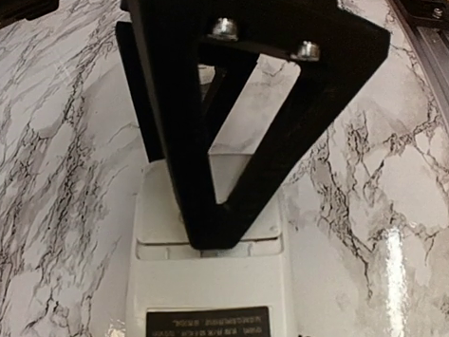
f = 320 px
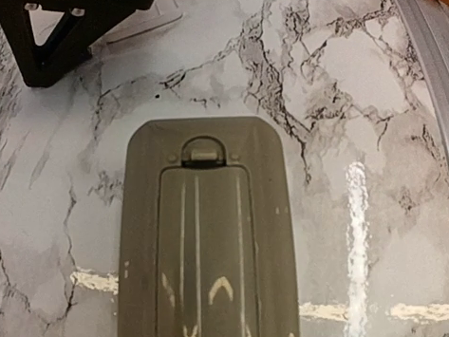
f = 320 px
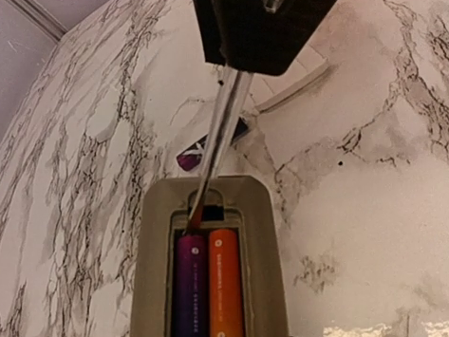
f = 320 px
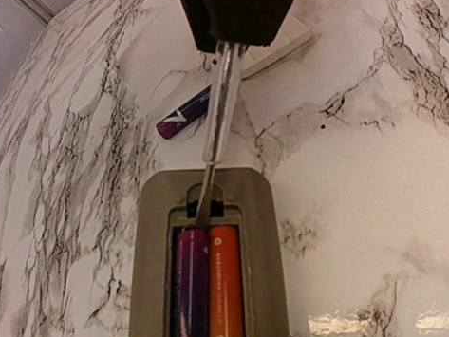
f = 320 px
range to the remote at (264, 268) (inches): 3.7
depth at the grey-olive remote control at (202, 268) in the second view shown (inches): 2.9
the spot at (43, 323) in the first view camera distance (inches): 5.9
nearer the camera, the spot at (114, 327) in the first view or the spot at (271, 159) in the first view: spot at (271, 159) in the first view
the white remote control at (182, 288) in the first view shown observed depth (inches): 3.7
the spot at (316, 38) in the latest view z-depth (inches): 6.3
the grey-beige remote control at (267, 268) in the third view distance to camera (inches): 3.7
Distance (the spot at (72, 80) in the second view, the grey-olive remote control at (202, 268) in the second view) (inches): 5.5
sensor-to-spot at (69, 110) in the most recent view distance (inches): 10.8
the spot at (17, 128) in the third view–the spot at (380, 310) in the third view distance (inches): 22.2
